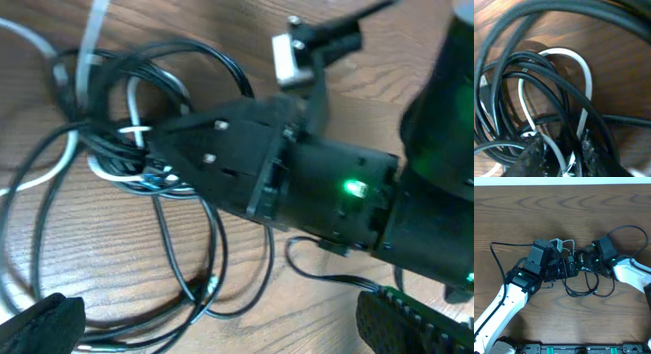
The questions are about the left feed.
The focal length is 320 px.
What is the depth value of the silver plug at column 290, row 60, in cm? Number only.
21.1
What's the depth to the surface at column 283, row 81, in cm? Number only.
22.5
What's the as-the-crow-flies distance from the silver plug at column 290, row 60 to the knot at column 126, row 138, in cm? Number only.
12.0
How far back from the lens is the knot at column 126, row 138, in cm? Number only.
21.3
